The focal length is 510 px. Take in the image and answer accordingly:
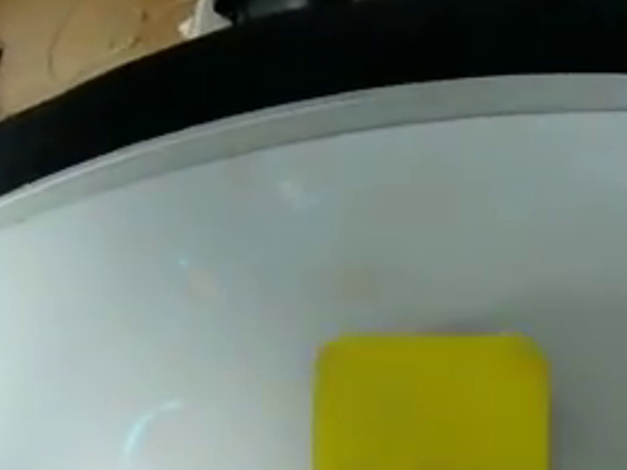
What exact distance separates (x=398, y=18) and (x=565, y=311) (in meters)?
0.122

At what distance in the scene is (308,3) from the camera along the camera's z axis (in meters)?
0.860

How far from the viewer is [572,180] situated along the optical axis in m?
0.135

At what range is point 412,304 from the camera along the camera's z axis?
0.433ft

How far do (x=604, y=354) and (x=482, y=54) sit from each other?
0.107m

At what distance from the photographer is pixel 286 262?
0.479ft

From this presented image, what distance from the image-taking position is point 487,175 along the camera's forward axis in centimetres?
14.1

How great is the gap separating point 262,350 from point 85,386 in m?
0.064

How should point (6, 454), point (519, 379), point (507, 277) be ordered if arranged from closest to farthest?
1. point (519, 379)
2. point (507, 277)
3. point (6, 454)

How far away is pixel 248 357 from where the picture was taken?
13.8 centimetres

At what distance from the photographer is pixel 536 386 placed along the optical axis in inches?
3.29

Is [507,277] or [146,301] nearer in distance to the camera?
[507,277]

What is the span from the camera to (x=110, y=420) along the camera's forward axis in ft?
0.469

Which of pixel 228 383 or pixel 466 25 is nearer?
pixel 228 383

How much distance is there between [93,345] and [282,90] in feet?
0.341

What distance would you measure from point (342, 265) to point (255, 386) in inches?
1.61

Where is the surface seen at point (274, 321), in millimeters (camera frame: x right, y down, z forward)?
(-11, 23, 140)

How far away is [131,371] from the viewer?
0.481 feet

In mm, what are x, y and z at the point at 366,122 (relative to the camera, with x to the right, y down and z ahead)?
(15, -36, 158)

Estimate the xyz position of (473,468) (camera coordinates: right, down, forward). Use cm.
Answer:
(2.8, 4.1, 8.1)

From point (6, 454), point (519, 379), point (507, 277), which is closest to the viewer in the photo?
point (519, 379)

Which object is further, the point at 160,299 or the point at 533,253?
the point at 160,299

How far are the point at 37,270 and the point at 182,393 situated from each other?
83 mm
